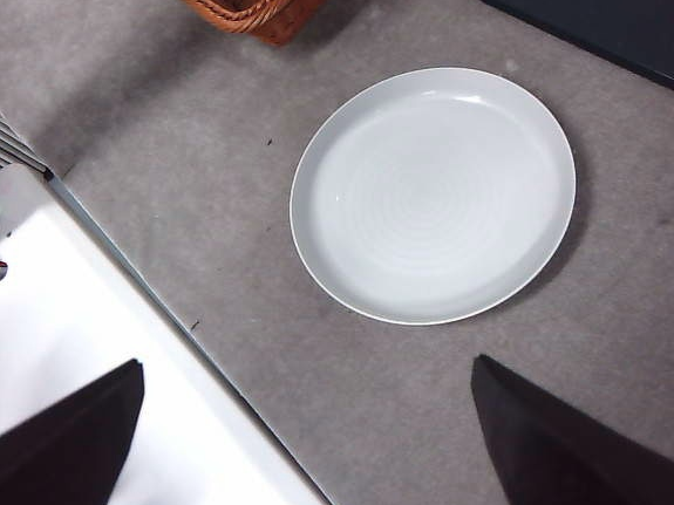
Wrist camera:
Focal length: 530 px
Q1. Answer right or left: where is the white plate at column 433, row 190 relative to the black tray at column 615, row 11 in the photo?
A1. left

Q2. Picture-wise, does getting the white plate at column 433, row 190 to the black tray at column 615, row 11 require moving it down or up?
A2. up

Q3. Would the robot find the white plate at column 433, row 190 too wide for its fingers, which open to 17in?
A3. no

